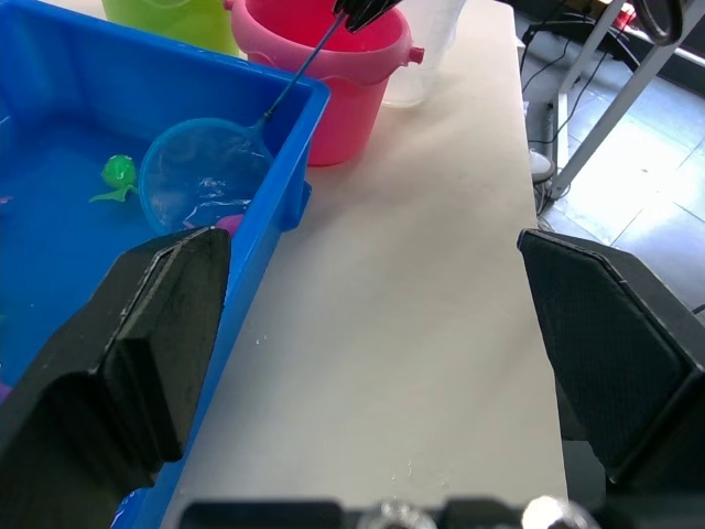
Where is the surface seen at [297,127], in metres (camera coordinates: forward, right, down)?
(0.230, -0.028, -0.072)

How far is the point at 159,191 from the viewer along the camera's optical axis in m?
0.234

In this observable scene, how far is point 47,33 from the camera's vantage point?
24.8 centimetres

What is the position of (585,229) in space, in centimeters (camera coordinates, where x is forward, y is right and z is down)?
(117.5, 64.0, -9.0)

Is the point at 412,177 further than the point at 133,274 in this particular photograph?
Yes

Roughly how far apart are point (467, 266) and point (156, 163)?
0.659 feet

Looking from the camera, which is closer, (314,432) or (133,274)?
(133,274)

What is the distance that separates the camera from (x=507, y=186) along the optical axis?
1.186 ft

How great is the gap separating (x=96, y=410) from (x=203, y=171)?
0.211 meters

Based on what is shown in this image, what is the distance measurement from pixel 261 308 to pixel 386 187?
143 mm

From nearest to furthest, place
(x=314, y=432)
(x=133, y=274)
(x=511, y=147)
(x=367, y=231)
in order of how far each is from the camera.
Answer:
(x=133, y=274) → (x=314, y=432) → (x=367, y=231) → (x=511, y=147)

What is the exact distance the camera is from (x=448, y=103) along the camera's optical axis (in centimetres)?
43.5

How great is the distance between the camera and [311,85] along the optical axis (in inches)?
9.69

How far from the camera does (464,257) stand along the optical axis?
0.977 feet

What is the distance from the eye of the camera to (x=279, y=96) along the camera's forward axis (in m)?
0.246

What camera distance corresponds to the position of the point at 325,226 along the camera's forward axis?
290 millimetres

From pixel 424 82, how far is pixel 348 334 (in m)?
0.281

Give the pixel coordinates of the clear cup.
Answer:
(434,51)
